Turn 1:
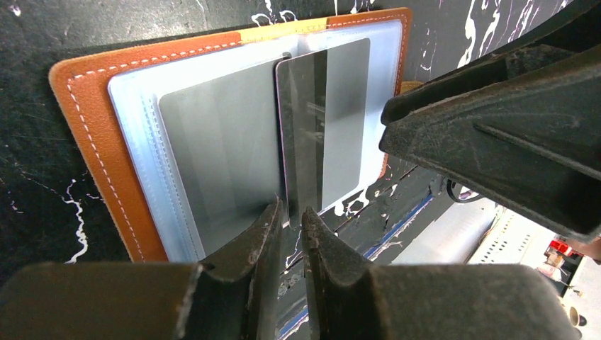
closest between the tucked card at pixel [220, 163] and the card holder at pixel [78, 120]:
The card holder
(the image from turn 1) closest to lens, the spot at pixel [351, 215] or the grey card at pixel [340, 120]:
The grey card at pixel [340, 120]
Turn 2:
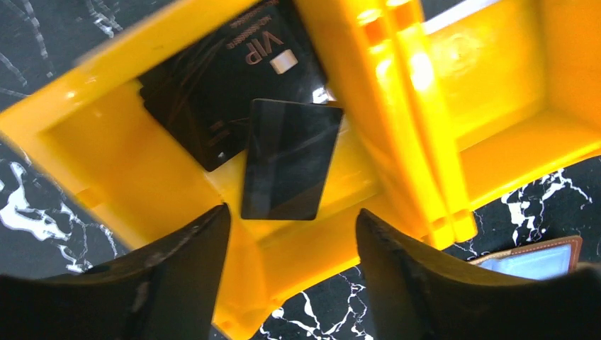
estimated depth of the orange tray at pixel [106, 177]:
0.108 m
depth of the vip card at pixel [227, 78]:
0.160 m
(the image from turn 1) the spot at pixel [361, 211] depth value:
0.240 m
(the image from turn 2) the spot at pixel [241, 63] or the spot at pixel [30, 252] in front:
The spot at pixel [241, 63]
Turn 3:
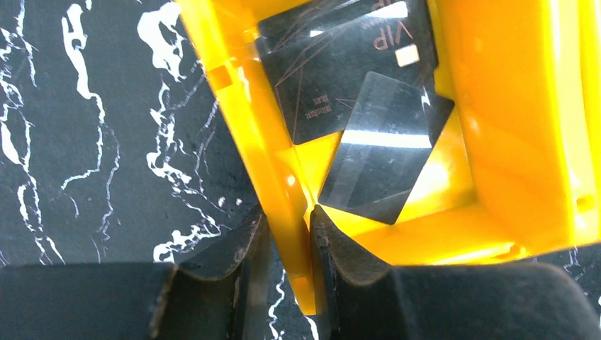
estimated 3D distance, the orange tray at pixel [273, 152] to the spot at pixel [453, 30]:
0.112 m
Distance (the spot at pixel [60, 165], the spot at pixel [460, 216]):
0.259 m
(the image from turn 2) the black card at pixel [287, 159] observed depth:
0.190 m
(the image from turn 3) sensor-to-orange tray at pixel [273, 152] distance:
0.126 m
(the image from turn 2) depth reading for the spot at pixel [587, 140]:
0.173 m
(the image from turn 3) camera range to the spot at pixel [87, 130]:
0.196 m
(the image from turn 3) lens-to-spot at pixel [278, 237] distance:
0.125 m
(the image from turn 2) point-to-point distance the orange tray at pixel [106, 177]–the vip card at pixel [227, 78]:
0.080 m
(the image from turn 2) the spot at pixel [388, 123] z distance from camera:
0.113 m
